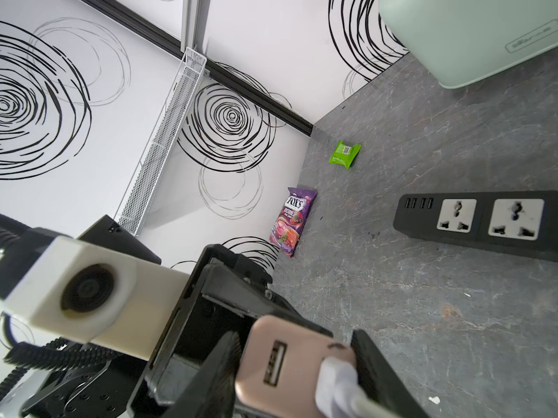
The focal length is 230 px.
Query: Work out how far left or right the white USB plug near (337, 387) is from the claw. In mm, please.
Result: I'd say 12mm right.
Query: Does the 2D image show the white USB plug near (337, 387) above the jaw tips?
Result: No.
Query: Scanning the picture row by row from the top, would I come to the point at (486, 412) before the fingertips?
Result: No.
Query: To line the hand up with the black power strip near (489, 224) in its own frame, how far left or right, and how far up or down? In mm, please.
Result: It's 182mm right and 24mm down in the gripper's frame.
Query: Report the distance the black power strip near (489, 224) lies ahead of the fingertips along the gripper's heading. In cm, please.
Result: The black power strip near (489, 224): 13.1cm.
